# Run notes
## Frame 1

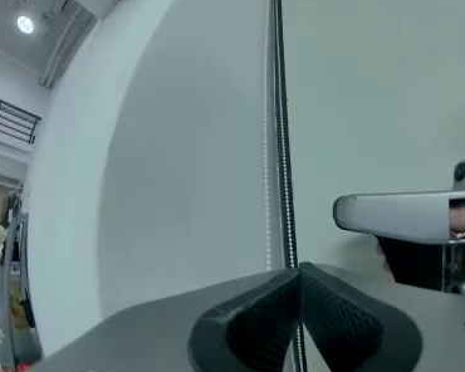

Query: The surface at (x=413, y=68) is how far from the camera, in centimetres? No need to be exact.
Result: About 16 cm
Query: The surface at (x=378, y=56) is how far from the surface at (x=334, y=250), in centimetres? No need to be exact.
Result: About 31 cm
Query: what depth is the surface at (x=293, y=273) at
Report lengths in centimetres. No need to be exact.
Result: About 9 cm
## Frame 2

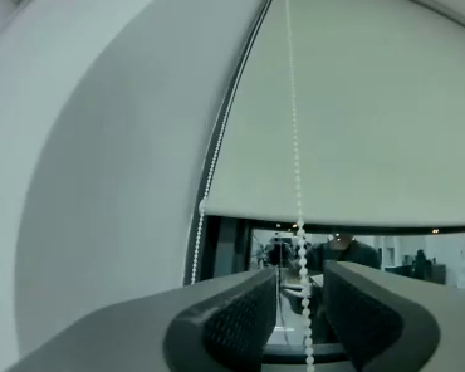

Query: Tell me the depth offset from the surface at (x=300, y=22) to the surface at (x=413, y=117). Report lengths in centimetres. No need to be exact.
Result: About -13 cm
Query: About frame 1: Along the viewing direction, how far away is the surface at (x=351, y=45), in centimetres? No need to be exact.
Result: About 23 cm
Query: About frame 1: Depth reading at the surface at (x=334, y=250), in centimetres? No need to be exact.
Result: About 20 cm
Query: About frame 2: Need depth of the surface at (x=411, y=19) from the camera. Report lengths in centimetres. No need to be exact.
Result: About 33 cm
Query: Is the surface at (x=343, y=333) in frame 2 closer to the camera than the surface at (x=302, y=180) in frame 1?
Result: Yes
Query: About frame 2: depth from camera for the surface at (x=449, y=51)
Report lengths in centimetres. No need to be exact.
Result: About 27 cm
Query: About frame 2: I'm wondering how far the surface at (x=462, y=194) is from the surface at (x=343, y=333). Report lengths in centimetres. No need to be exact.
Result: About 39 cm
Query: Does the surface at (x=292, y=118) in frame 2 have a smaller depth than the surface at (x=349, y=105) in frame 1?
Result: No
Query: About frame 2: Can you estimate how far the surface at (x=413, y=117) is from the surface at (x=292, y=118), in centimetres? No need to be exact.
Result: About 25 cm
